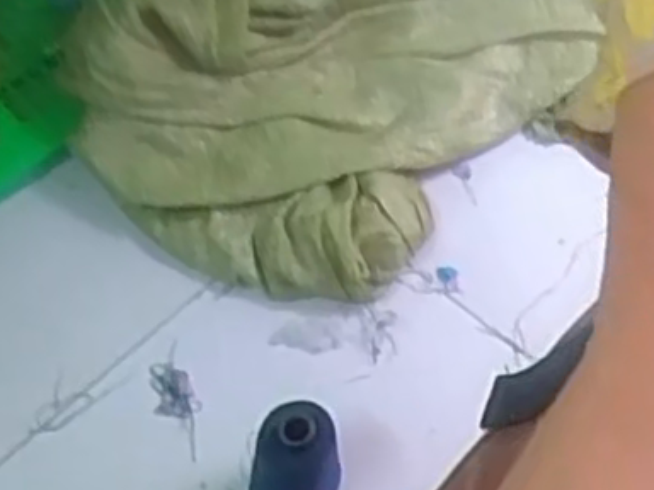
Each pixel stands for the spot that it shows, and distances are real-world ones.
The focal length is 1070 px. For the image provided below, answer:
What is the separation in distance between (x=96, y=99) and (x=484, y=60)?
35.2 cm

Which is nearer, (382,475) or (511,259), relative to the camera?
(382,475)

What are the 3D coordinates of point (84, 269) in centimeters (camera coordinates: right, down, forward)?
(-19.9, 2.0, 90.2)

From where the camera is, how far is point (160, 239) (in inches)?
35.71

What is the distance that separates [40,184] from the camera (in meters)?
0.93

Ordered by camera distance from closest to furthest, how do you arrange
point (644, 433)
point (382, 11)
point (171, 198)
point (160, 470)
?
point (644, 433) < point (160, 470) < point (171, 198) < point (382, 11)

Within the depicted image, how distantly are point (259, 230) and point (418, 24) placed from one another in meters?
0.27

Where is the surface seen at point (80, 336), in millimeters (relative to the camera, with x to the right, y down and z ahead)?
(-194, 71, 869)

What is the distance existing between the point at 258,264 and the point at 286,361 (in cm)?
8.4

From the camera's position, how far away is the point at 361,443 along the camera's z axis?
0.83 m

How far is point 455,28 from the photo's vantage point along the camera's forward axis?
3.320ft

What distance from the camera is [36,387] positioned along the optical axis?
844 mm

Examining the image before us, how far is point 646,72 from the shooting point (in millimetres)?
240

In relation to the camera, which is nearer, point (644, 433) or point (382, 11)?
point (644, 433)

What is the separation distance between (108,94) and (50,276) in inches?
6.19

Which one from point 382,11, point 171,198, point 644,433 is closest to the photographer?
point 644,433

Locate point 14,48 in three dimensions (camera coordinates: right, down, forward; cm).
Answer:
(-28.2, -17.9, 98.8)

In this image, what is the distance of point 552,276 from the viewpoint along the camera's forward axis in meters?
0.91

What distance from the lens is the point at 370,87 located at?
3.138ft

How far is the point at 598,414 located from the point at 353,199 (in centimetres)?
66.5

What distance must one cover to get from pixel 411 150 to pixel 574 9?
24.8 cm

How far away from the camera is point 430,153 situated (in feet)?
3.04

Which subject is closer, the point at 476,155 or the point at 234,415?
the point at 234,415
